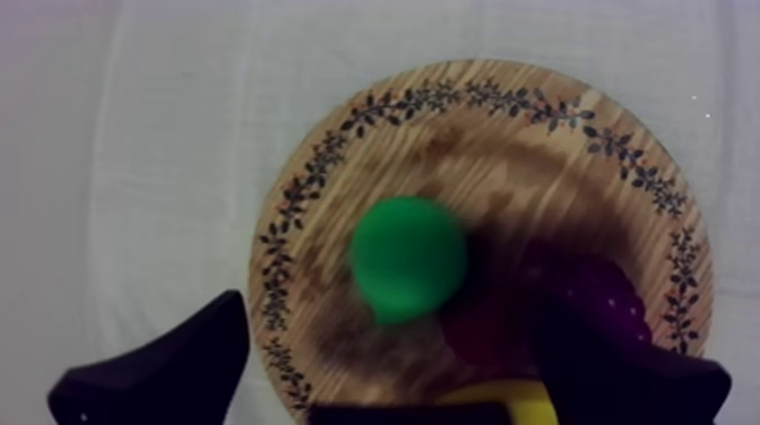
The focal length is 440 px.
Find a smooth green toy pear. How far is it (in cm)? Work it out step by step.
Pixel: (407, 252)
Opposite edges: (386, 200), (433, 310)
Size in pixels = √((433 − 386)² + (310 − 200)²) = 120 px
Physical size ≈ 6.7 cm
Depth = focal length × physical size ÷ size in pixels = 440 × 6.7 ÷ 120 = 24.6 cm
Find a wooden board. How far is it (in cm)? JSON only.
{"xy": [489, 136], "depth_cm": 26.6}
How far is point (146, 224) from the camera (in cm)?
37.1
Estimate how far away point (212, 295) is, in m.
0.348
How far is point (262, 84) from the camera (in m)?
0.324
